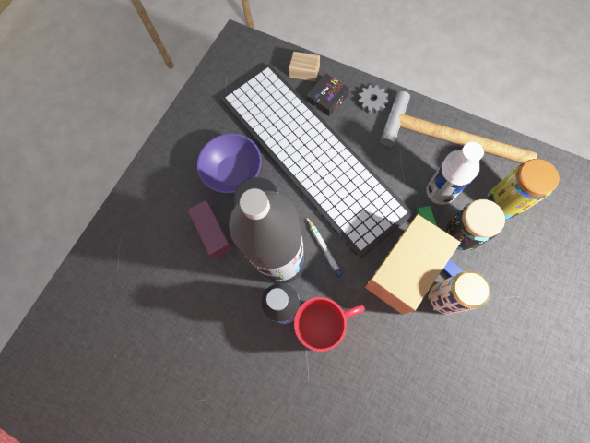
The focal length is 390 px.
Question: Less than 130 cm between the lens and the gear at 371,103?
[A] Yes [B] No
Answer: A

Question: How much distance lies between the bottle at 268,234 and the block at 209,229, point to point?
[A] 39.4 cm [B] 18.9 cm [C] 27.3 cm [D] 13.1 cm
Answer: C

Question: Could you work out the distance between the hammer at 445,133 and the gear at 371,103?
[A] 28.3 cm [B] 8.5 cm [C] 4.7 cm [D] 15.5 cm
Answer: D

Question: How far is the hammer at 445,133 from where the picture was taken?
[A] 49.9 cm [B] 74.0 cm [C] 33.6 cm
Answer: B

